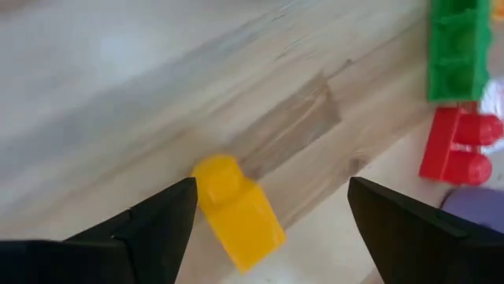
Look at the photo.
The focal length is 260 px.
Figure out the length of the yellow brick. A rough figure will do.
Answer: 60 millimetres
If I'm looking through this camera, how far away is the yellow brick? A rough figure will do.
Answer: 130 millimetres
how wide would u say the yellow brick is
A rough figure will do.
Answer: 32 millimetres
Where along the depth axis is the table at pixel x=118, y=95, counting from the camera? A rough figure will do.
Answer: 128 millimetres
